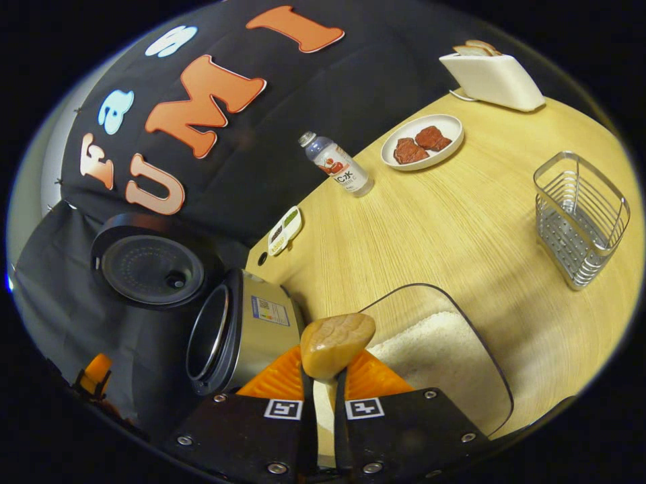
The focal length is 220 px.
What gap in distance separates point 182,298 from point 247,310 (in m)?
0.20

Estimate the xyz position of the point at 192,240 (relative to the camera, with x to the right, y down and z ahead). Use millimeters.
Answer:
(-193, -4, 278)

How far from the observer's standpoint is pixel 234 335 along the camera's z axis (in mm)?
199

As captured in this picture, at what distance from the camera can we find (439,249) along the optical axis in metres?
0.25

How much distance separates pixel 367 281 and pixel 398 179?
23.9 centimetres

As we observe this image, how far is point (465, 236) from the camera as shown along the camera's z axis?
228 mm

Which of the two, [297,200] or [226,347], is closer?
[226,347]

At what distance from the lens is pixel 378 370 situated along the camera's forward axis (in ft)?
0.31

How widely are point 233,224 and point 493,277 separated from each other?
862mm

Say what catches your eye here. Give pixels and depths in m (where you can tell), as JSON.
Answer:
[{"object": "light wooden desk", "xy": [461, 222], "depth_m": 0.242}, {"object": "drink bottle", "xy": [337, 165], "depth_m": 0.385}, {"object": "wire chopstick holder", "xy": [579, 218]}, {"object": "white toaster", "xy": [492, 77]}, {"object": "wooden spoon", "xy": [336, 344], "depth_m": 0.093}]

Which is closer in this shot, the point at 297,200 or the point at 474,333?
the point at 474,333

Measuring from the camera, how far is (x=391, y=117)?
0.54 meters

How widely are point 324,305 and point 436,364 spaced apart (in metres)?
0.22

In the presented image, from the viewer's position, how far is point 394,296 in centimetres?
26.1

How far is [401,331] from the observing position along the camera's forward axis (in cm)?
21.7

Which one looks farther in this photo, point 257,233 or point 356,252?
point 257,233

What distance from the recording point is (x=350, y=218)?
0.44 meters

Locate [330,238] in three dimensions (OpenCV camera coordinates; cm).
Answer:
(1.5, -0.7, 45.6)
